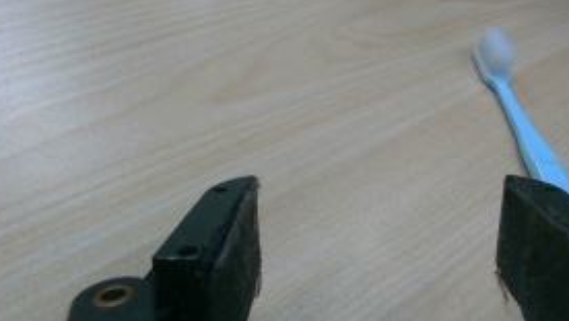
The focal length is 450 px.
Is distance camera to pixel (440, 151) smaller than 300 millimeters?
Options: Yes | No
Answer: Yes
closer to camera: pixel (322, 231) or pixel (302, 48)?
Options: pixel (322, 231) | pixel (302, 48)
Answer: pixel (322, 231)
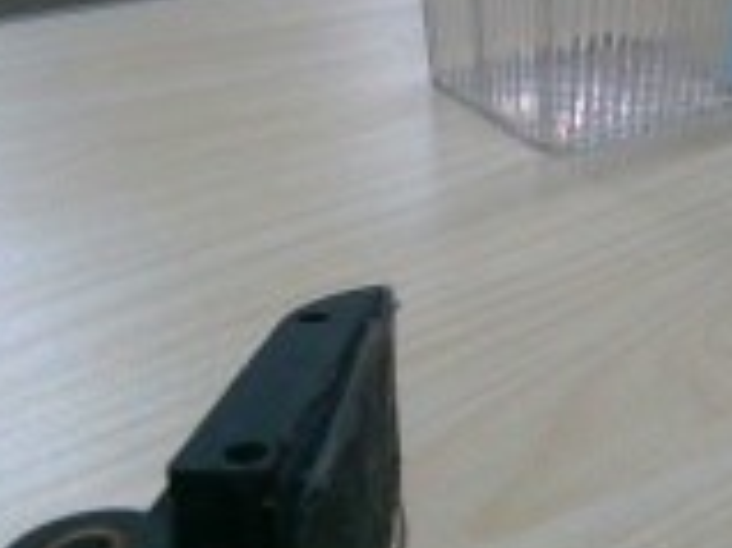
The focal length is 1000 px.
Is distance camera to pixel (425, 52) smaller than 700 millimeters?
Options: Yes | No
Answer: Yes
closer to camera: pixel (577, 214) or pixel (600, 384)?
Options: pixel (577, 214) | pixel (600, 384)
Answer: pixel (600, 384)
